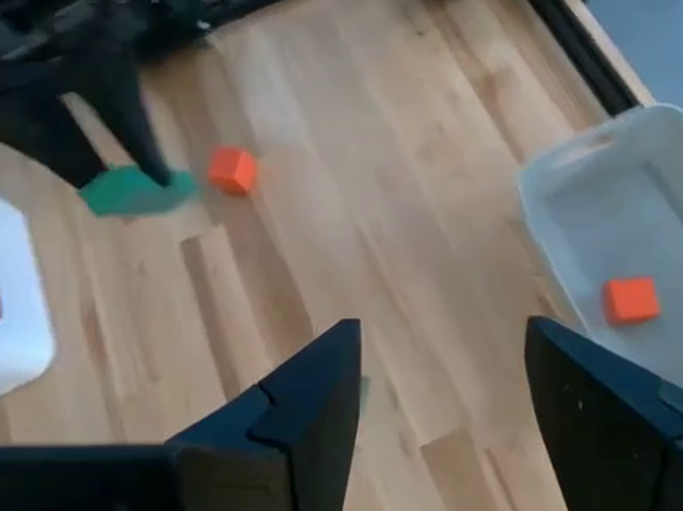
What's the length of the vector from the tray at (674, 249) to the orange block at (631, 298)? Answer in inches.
3.0 inches
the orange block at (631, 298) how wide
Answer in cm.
3.8 centimeters
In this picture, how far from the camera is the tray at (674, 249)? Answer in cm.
42.6 centimeters
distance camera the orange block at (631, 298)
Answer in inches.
15.2 inches
